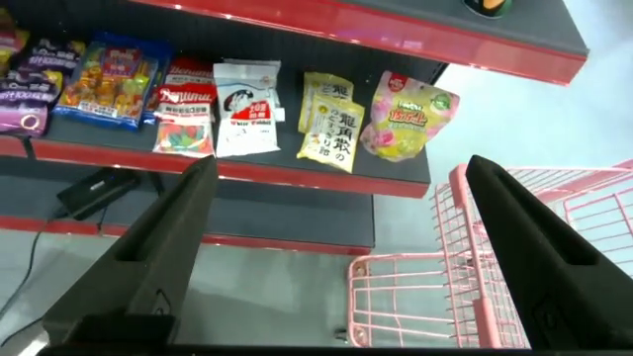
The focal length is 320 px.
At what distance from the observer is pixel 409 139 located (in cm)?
74.0

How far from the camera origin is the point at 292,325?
1.067m

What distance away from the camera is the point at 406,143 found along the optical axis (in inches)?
29.48

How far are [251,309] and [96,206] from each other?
0.576 m

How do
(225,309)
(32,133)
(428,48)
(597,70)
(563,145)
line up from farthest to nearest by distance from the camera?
(597,70) > (563,145) > (225,309) > (32,133) > (428,48)

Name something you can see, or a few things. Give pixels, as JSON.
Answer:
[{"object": "pink cart", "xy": [406, 262]}]

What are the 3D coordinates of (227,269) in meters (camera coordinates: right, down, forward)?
(-0.290, 0.285, 1.083)

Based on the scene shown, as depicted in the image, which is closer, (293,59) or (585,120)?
(293,59)

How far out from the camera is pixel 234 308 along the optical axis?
3.431ft

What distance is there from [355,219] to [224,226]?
0.447 meters

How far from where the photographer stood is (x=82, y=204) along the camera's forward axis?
955 mm

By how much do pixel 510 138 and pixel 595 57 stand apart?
110.7cm

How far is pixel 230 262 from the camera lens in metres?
1.092

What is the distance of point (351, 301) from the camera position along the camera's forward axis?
102.8 centimetres

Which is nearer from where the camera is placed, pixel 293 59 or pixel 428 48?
pixel 428 48

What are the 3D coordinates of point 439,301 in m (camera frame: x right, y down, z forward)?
(0.447, 0.419, 1.163)

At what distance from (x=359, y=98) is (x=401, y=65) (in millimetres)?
135

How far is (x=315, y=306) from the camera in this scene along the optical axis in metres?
1.102
